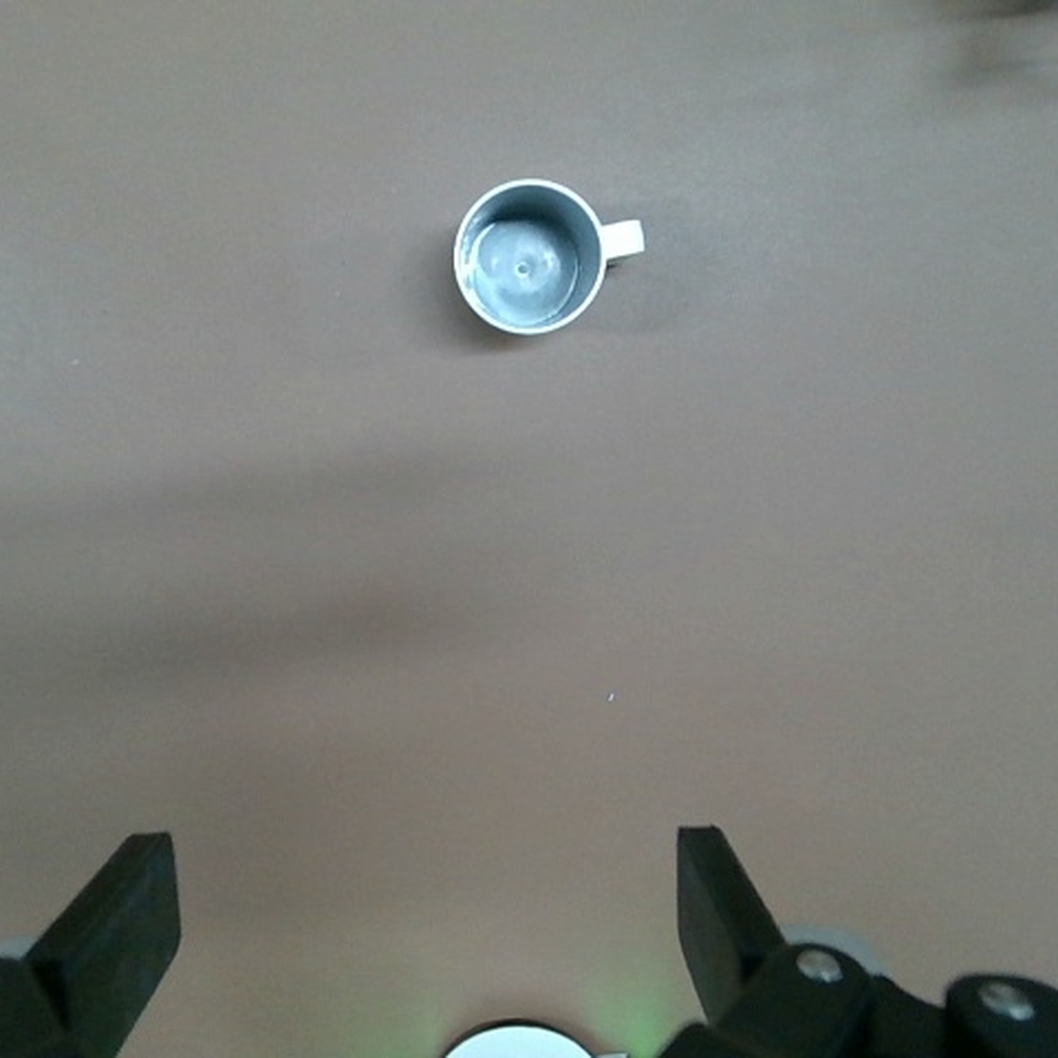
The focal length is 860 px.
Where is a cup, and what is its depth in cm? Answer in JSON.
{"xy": [536, 252], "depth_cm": 55.3}
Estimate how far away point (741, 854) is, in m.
0.658
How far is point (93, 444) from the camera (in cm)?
58.7
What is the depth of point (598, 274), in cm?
50.8
